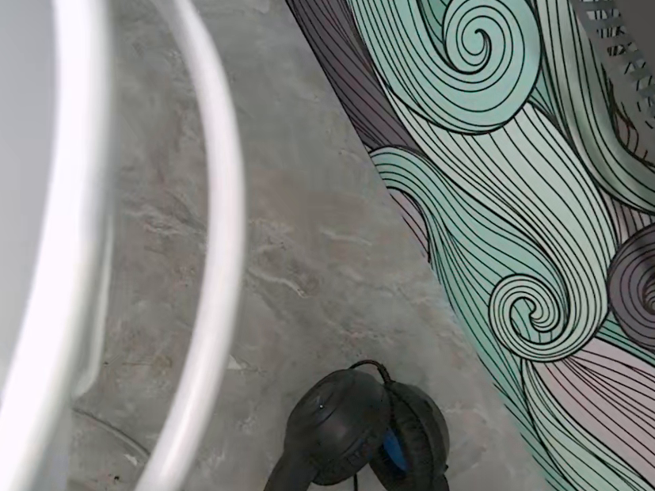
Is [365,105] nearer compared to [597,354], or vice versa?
[597,354]

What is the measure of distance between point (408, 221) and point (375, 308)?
15.6 cm

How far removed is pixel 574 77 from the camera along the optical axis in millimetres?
544

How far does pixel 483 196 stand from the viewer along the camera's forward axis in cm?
64.7

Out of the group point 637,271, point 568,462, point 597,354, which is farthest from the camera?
point 568,462

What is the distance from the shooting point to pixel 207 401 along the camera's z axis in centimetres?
8.1

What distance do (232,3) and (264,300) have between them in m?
0.354

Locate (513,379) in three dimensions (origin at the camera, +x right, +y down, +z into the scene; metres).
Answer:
(0.251, 0.169, 0.683)

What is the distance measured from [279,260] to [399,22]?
1.018 ft

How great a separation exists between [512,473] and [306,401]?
12.88 inches

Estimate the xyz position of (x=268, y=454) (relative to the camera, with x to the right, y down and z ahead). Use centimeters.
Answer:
(-5.2, 18.1, 48.2)

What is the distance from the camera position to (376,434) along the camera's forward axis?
1.429 ft

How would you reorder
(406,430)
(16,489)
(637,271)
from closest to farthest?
(16,489) < (406,430) < (637,271)

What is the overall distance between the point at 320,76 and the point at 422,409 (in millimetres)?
433

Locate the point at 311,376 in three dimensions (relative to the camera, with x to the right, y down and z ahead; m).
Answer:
(-0.013, 0.127, 0.538)

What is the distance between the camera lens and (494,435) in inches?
25.46

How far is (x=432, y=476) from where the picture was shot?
47.1 centimetres

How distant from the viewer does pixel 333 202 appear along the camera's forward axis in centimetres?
65.0

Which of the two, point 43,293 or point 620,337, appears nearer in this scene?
point 43,293

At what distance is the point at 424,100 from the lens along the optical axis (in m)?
0.669

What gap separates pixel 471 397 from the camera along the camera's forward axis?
650 mm

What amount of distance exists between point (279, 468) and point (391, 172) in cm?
41.4

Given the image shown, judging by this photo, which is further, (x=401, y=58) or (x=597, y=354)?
(x=401, y=58)
